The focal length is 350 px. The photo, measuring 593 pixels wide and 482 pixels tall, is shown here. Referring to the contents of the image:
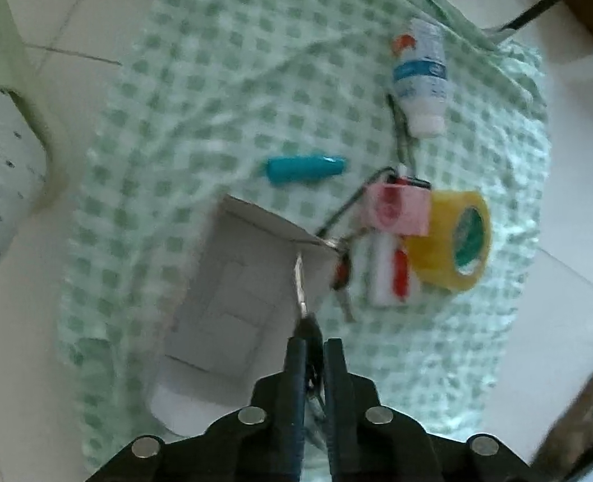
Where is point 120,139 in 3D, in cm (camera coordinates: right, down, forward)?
(-16.2, -9.5, 27.9)

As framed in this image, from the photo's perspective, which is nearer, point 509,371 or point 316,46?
point 316,46

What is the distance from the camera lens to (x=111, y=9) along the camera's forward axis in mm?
257

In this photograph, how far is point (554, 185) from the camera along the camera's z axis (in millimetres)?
491

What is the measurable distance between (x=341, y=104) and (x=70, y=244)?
11.92 inches

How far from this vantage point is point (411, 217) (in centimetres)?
29.6

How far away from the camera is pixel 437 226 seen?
1.102ft

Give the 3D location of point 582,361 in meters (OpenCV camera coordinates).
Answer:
(0.752, 0.308, 0.637)

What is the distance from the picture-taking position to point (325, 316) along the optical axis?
35.8cm

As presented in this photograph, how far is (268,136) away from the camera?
321 millimetres

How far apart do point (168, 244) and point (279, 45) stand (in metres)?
0.224

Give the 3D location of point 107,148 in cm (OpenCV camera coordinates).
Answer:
(-17.4, -8.6, 27.6)

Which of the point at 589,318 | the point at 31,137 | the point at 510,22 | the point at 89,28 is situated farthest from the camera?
the point at 589,318

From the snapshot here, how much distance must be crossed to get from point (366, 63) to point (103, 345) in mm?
397

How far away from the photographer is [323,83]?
0.333 meters

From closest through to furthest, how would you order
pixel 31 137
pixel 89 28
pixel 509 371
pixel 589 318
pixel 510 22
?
pixel 31 137 → pixel 89 28 → pixel 510 22 → pixel 509 371 → pixel 589 318

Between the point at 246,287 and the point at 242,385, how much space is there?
10.2 centimetres

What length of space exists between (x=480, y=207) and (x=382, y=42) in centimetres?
22.5

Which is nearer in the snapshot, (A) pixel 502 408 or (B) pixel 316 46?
(B) pixel 316 46

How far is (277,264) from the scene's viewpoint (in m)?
0.323

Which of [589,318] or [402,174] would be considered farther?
[589,318]

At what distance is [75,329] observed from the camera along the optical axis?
27.3cm

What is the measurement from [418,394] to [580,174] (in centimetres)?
56.4
